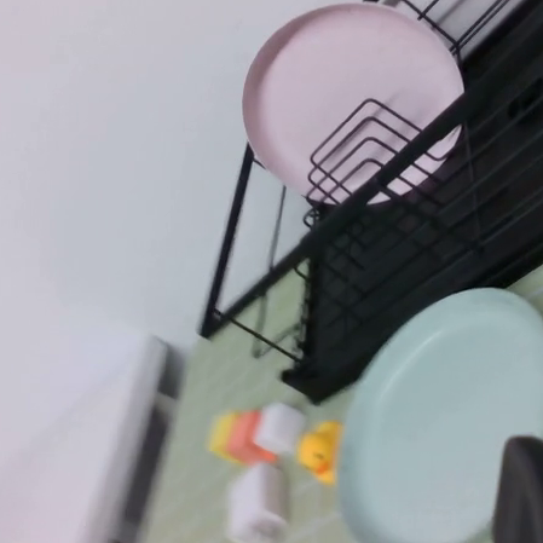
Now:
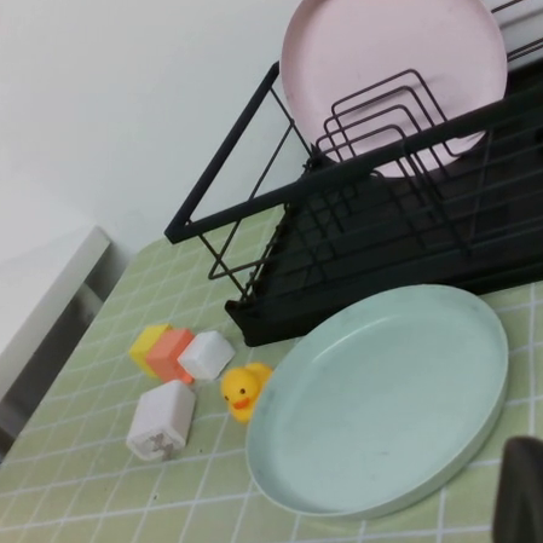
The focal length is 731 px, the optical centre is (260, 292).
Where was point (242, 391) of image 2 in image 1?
[319, 456]
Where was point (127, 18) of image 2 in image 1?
[105, 146]
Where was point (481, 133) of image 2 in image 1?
[458, 128]
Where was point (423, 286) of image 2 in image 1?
[451, 296]
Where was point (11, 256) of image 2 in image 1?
[84, 391]
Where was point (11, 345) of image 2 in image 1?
[108, 476]
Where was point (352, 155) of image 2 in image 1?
[347, 194]
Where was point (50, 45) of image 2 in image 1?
[48, 194]
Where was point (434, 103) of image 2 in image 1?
[402, 119]
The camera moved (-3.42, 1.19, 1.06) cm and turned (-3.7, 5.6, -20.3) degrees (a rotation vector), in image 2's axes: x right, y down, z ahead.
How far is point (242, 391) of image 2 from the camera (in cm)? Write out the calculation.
Match in image 1: (319, 456)
Lens distortion: small
With the camera's turn undone = (319, 456) rotated by (3.7, -5.6, 20.3) degrees = (197, 406)
Disparity in x = 197 − 242 = -45 px
Pixels from centre = 197 − 260 = -63 px
Depth = (focal length × move right − pixels from centre × move ahead) ÷ disparity = (731 × (-3.42) − (-63) × 1.06) ÷ (-45) = (-2500.02 − (-66.78)) ÷ (-45) = -2433.24 ÷ (-45) = 54.1 cm
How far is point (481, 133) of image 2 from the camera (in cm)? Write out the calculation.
Match in image 1: (458, 128)
Lens distortion: small
With the camera's turn undone = (458, 128) rotated by (3.7, -5.6, 20.3) degrees = (438, 149)
Disparity in x = 438 − 481 = -43 px
Pixels from centre = 438 − 260 = 178 px
Depth = (focal length × move right − pixels from centre × move ahead) ÷ disparity = (731 × (-3.42) − 178 × 1.06) ÷ (-43) = (-2500.02 − 188.68) ÷ (-43) = -2688.7 ÷ (-43) = 62.5 cm
